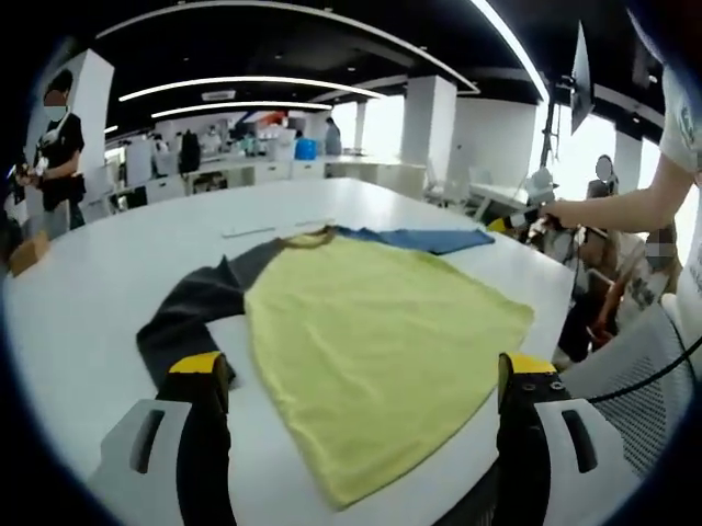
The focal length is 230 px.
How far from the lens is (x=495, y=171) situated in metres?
3.713

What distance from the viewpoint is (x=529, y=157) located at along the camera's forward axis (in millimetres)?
3123

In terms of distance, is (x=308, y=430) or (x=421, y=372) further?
(x=421, y=372)

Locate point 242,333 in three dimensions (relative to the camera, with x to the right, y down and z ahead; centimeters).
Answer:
(-13.4, 8.5, 23.1)

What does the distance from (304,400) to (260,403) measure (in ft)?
0.132

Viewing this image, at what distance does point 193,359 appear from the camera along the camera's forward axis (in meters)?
0.082

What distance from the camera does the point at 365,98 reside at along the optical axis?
490.0 centimetres

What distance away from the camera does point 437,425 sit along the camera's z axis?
0.154 metres

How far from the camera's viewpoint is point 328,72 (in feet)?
11.890

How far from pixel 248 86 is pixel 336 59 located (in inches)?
87.76

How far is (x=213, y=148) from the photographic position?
444.9 centimetres

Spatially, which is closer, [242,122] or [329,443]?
[329,443]

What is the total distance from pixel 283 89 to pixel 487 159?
494.0cm

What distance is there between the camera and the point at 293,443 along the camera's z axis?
133 mm

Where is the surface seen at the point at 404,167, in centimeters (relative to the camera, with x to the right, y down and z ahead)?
(62.4, -132.8, 314.7)

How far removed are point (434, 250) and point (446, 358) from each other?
0.918 ft

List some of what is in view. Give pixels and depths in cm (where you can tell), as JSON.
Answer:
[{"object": "white tabletop", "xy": [99, 274]}, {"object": "garment", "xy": [373, 329], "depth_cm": 26.1}]

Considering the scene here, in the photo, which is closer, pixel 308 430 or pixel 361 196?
pixel 308 430
